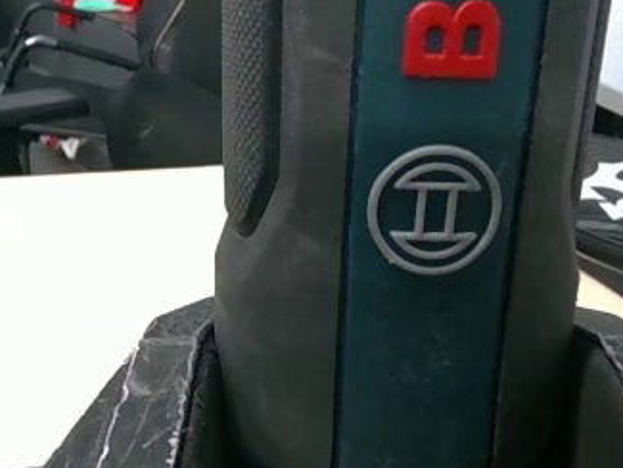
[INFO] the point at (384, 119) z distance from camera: 0.063 m
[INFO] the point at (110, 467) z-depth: 0.063 m
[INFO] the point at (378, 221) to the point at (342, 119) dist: 0.009 m
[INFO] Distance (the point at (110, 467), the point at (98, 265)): 0.443 m
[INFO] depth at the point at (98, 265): 0.490 m
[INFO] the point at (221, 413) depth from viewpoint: 0.079 m
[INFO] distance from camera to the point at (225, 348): 0.075 m
